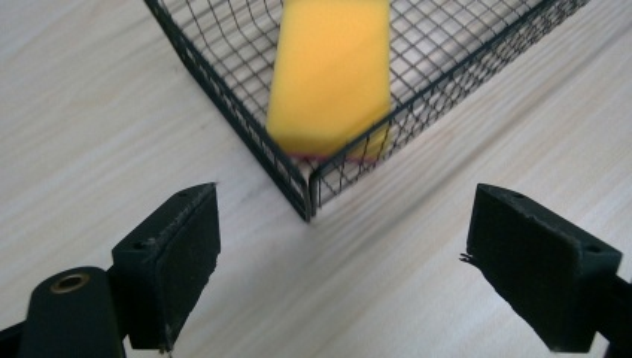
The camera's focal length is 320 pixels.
> The surface at <172, 139> nearer to the lens than the surface at <283, 91>? Reply YES or NO.
NO
> Please report the distance between the lens and the surface at <23, 88>. Give it in cm. Round it. Number only.
23
> In terms of distance from the camera, does the surface at <555, 26> exceed the surface at <306, 143>? Reply YES or NO.
YES
> What's the depth to the surface at <519, 102> in cm? Round it. Number only.
22
